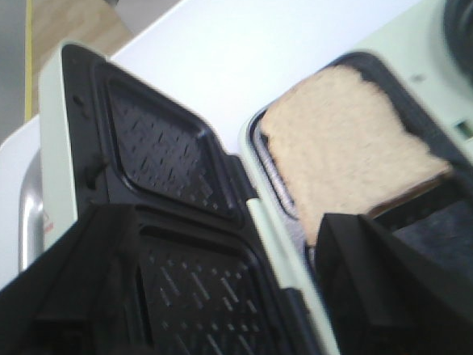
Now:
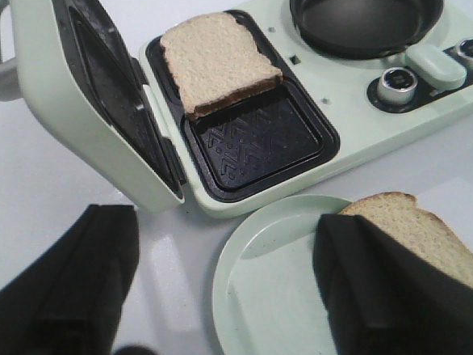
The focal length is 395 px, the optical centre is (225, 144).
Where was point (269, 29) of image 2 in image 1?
[415, 77]
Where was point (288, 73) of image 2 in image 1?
[458, 158]
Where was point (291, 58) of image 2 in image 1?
[459, 126]
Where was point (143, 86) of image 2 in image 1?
[248, 204]
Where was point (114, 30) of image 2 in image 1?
[205, 132]
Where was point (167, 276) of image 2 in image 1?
out of view
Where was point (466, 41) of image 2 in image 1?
out of view
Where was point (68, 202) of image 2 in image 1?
hidden
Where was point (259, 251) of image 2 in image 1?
out of view
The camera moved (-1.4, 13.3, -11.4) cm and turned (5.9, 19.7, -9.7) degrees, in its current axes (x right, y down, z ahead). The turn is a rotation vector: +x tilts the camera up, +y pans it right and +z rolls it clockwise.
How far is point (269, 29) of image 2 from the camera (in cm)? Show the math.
Match in image 1: (415, 77)
Lens distortion: small
Without the rotation = (415, 77) rotated by (-5.9, -19.7, 9.7) degrees = (270, 142)
Shift in y = 142 - 29 = 113 px
Pixels from centre = 142 - 144 = -2 px
Depth = (focal length * move down - pixels from centre * move ahead) / shift = (395 * 13.3 - (-2) * (-11.4)) / 113 = (5253.5 - 22.8) / 113 = 5230.7 / 113 = 46.3 cm
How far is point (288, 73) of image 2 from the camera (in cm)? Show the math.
Match in image 1: (458, 158)
Lens distortion: small
Without the rotation = (458, 158) rotated by (-5.9, -19.7, 9.7) degrees = (295, 219)
Shift in y = 219 - 73 = 146 px
Pixels from centre = 219 - 144 = 75 px
Depth = (focal length * move down - pixels from centre * move ahead) / shift = (395 * 13.3 - 75 * (-11.4)) / 146 = (5253.5 - (-855)) / 146 = 6108.5 / 146 = 41.8 cm
